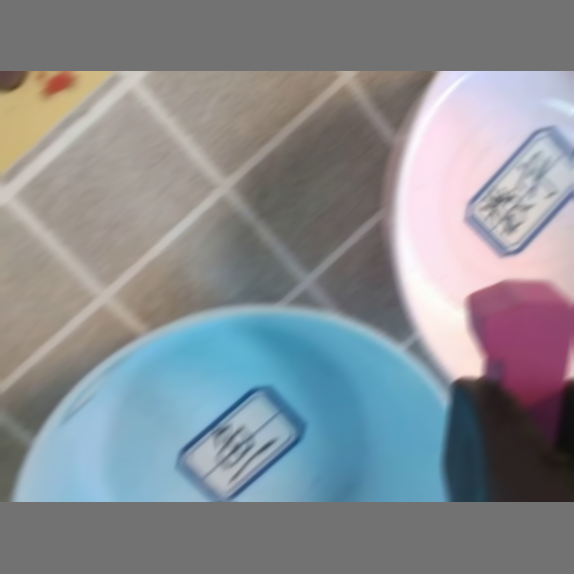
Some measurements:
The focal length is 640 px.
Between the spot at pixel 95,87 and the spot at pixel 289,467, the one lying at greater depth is the spot at pixel 289,467.
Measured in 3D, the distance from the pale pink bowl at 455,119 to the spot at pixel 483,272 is 4.7 cm.
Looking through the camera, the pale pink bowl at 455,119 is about 18.7 cm away.
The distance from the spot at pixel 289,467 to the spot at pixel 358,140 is 10.4 cm.
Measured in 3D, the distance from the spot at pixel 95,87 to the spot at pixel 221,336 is 7.7 cm.
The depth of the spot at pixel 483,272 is 19.8 cm.
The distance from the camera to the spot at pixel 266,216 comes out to 18.6 cm.
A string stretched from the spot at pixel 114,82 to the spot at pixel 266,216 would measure 5.4 cm.
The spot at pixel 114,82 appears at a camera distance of 17.3 cm.
